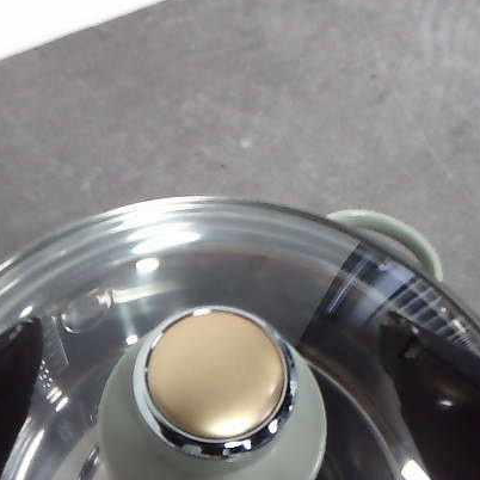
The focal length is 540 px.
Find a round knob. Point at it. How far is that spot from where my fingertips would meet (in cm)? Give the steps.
Where the fingertips would meet: pixel (212, 332), depth ≈ 13.3 cm
Round knob: pixel (214, 381), depth ≈ 15.4 cm
Ahead = object depth − fingertip depth = 15.4 − 13.3 = 2.1 cm
Right of the fingertips ≈ 0.0 cm
Down from the fingertips ≈ 1.8 cm
Distance = √(ahead² + right² + down²) = √(2.1² + 0.0² + 1.8²) = 2.8 cm
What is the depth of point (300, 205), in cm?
46.2
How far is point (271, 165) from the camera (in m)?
0.496
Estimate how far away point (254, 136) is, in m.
0.523
